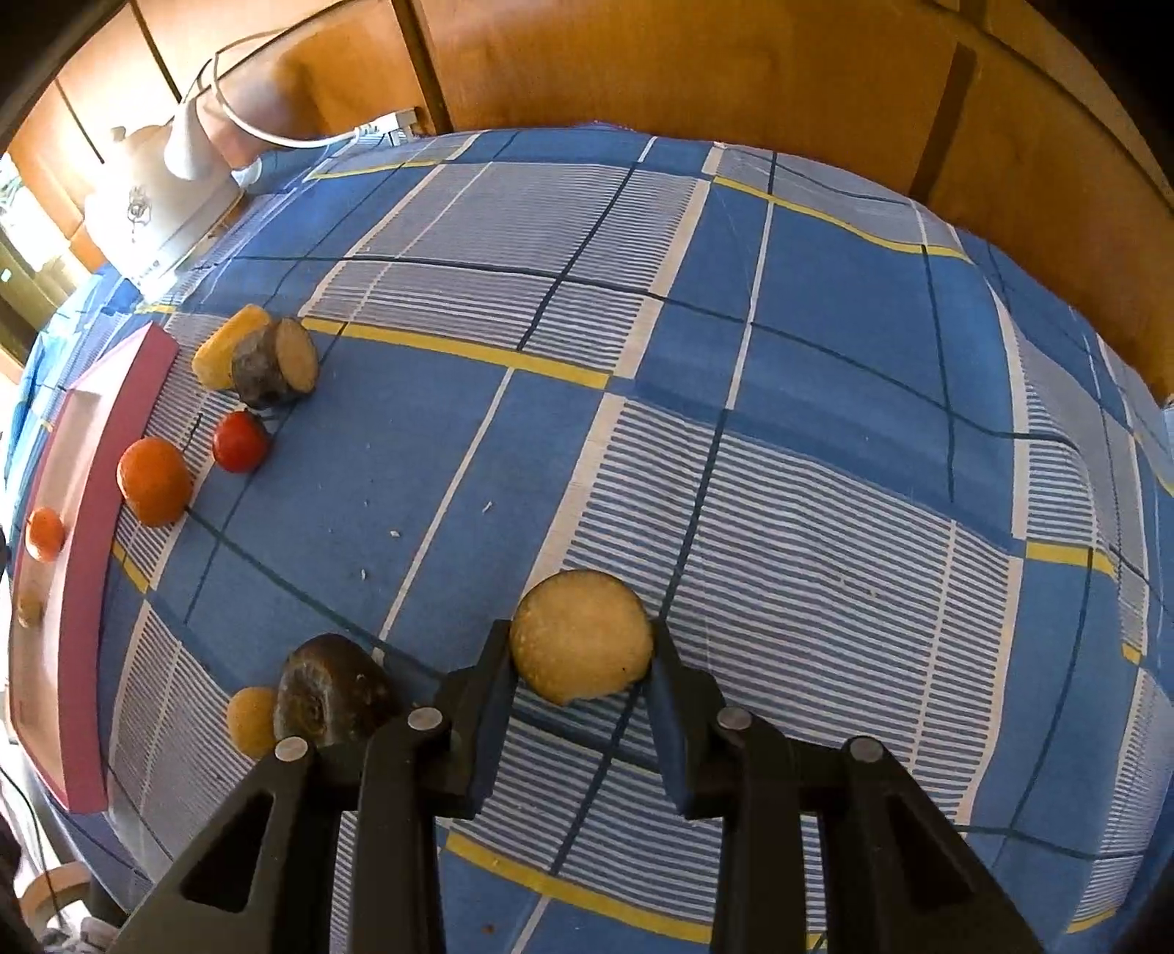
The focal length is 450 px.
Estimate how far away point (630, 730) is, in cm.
11.3
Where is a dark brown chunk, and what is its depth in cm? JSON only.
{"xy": [334, 694], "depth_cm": 10.0}
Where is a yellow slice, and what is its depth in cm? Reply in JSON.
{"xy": [220, 353], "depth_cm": 15.8}
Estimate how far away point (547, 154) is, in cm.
21.6
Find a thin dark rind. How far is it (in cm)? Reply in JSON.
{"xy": [581, 635], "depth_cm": 10.1}
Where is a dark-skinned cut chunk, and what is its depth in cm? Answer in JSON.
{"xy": [275, 364], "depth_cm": 14.2}
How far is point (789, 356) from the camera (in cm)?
14.9
